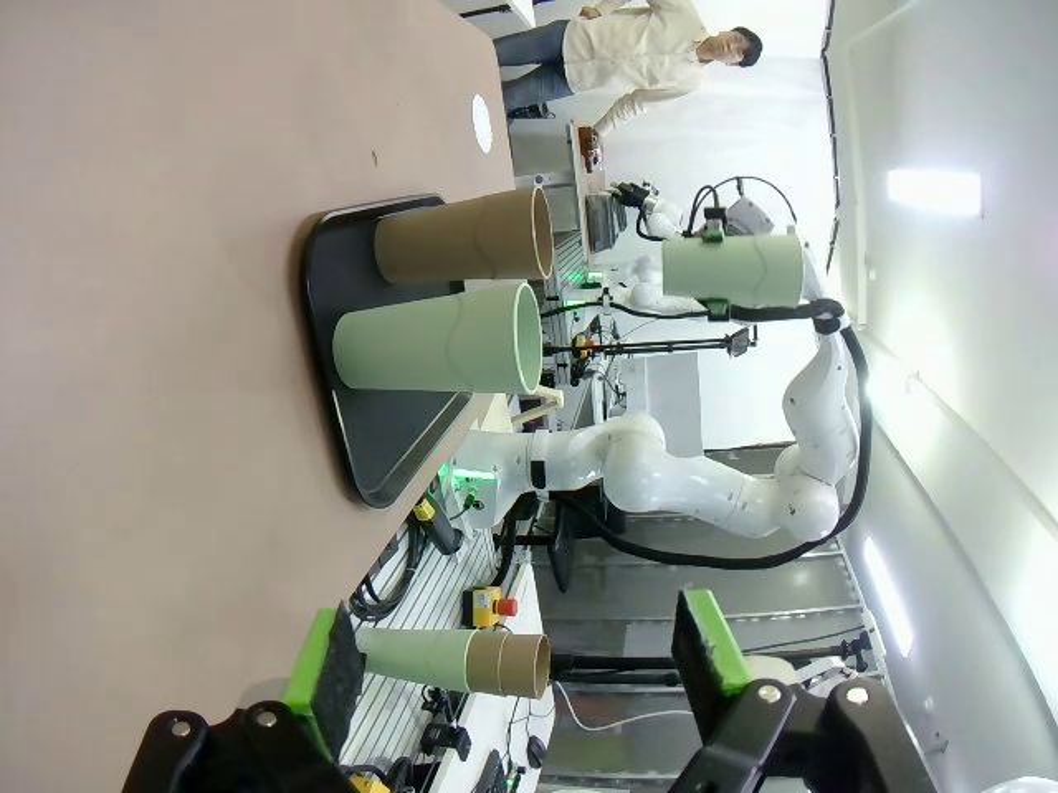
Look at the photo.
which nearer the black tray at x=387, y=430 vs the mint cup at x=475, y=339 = the mint cup
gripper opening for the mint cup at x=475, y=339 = 6.9 centimeters
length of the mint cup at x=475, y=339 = 16.6 centimeters
